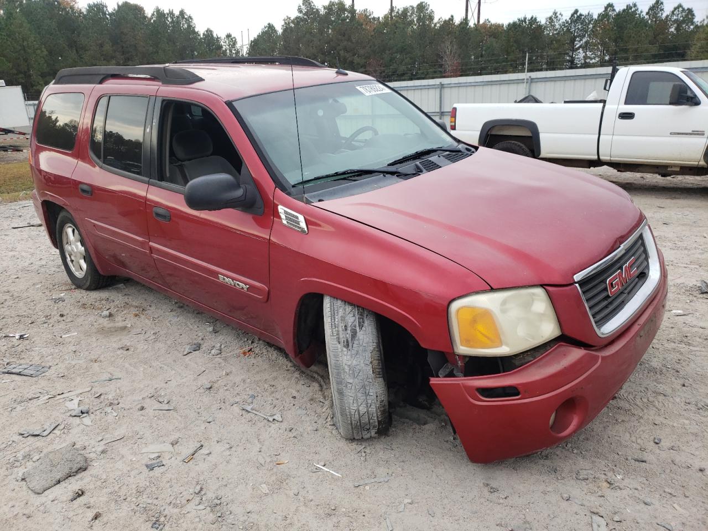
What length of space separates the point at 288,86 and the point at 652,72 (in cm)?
681

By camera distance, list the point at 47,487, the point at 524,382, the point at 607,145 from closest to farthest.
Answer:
the point at 524,382 → the point at 47,487 → the point at 607,145

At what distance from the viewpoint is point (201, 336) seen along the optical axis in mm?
4301

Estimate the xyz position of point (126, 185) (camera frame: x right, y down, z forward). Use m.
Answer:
(-1.53, -0.54, 4.00)

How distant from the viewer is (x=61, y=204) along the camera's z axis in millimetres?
4832

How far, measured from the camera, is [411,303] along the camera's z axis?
2.46 m

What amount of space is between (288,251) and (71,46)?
80319 millimetres

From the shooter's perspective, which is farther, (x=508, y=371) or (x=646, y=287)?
(x=646, y=287)

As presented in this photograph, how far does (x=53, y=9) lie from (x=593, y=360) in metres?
83.7

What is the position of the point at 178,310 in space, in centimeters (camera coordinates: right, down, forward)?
(-142, 36, 480)

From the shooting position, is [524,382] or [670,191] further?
[670,191]

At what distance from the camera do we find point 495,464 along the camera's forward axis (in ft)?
9.07

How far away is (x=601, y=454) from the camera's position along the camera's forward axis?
277cm

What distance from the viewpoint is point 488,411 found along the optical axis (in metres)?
2.37

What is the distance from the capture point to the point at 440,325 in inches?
94.3

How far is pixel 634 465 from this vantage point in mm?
2684

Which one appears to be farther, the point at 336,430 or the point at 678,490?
the point at 336,430

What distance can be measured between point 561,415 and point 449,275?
2.48ft

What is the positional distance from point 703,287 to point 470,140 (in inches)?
222

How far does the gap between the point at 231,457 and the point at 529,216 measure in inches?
72.7

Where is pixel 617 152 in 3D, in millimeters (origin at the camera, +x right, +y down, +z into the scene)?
(3796, -1625, 8562)

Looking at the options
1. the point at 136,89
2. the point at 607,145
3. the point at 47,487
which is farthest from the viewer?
the point at 607,145

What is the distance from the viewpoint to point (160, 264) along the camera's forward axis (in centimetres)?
396
